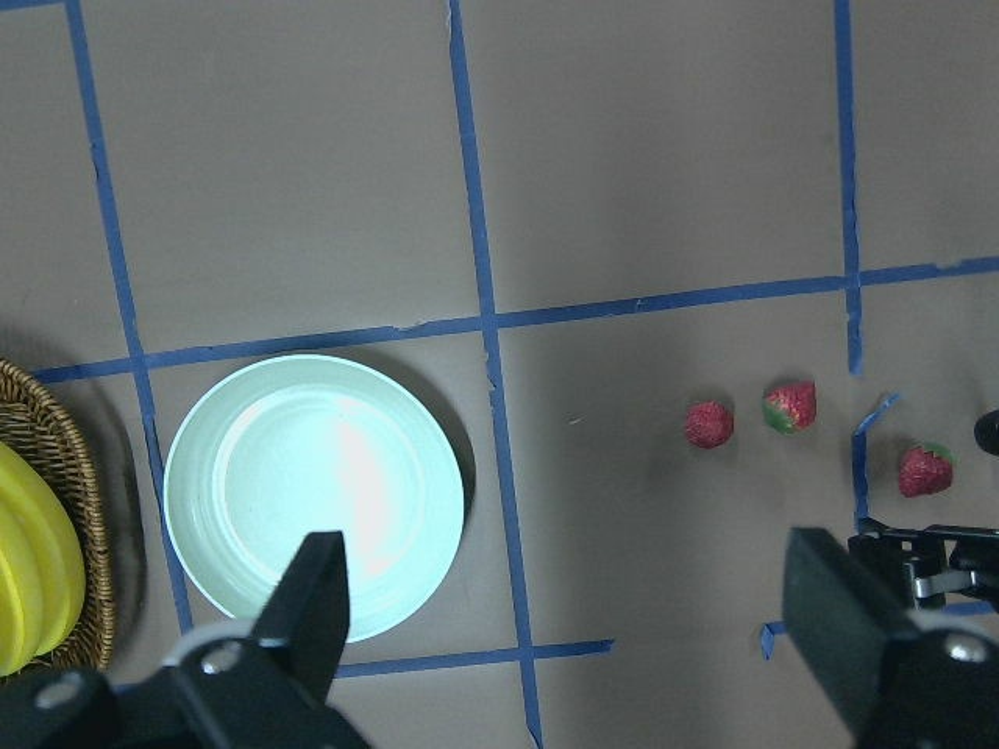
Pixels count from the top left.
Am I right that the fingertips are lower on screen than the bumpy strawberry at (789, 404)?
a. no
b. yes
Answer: b. yes
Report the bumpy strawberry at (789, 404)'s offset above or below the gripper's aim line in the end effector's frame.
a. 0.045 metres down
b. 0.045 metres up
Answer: a. 0.045 metres down
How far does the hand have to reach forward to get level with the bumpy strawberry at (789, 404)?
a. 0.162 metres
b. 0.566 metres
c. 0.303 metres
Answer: c. 0.303 metres
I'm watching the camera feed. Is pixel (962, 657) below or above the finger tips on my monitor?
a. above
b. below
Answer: b. below
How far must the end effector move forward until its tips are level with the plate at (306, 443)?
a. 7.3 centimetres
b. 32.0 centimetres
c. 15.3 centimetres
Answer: b. 32.0 centimetres
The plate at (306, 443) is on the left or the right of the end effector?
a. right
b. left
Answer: b. left
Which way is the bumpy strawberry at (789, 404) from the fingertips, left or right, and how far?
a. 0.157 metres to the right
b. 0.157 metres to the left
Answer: a. 0.157 metres to the right
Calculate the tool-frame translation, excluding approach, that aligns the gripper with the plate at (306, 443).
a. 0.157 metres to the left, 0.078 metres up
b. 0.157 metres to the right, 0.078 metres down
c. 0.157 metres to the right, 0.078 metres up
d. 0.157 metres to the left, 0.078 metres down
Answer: d. 0.157 metres to the left, 0.078 metres down
